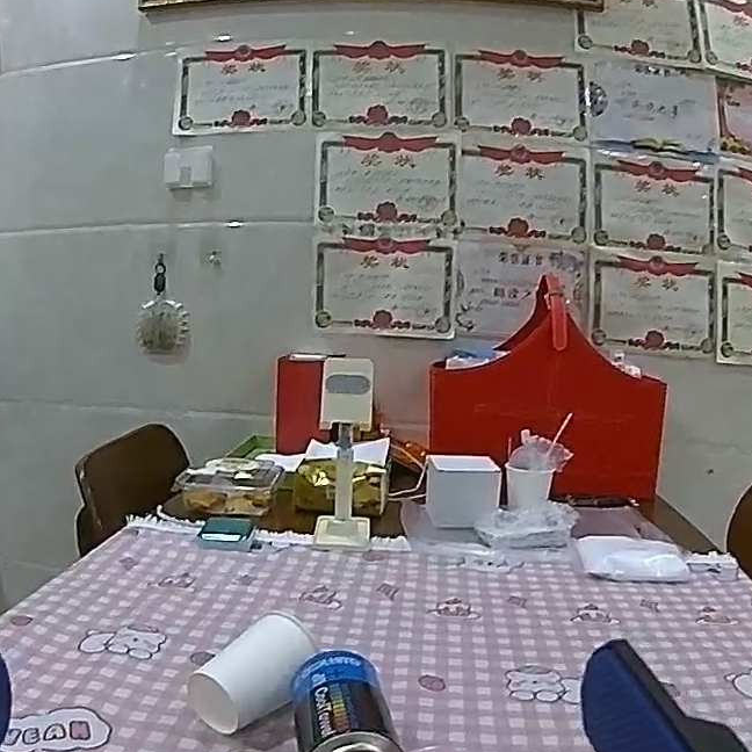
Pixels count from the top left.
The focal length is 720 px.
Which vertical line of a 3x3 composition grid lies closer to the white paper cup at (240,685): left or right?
left
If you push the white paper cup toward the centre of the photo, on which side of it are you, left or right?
left
